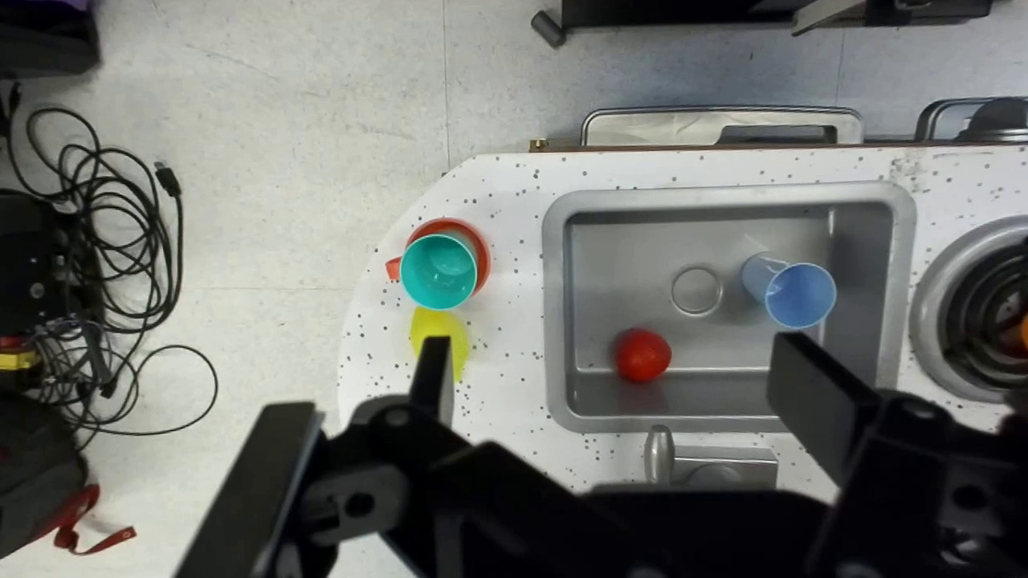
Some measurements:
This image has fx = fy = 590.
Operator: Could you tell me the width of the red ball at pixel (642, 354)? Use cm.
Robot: 4.6 centimetres
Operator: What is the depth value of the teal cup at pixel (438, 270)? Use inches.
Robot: 16.7 inches
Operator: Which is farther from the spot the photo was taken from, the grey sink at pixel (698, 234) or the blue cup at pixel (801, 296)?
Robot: the grey sink
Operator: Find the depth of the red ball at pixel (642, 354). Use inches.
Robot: 18.4 inches
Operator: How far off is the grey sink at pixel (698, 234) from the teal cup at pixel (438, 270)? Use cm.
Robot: 21.0 centimetres
